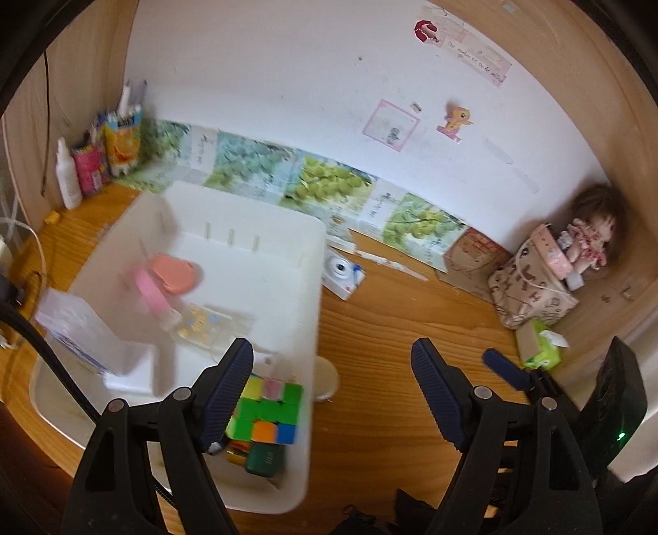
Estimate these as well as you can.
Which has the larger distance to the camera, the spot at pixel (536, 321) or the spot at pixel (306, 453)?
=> spot at pixel (536, 321)
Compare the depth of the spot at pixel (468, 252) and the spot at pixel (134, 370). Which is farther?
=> spot at pixel (468, 252)
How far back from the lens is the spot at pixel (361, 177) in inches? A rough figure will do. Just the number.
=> 17
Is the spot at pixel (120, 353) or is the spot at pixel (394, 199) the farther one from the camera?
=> spot at pixel (394, 199)
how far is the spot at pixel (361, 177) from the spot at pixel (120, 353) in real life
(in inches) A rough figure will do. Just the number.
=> 17
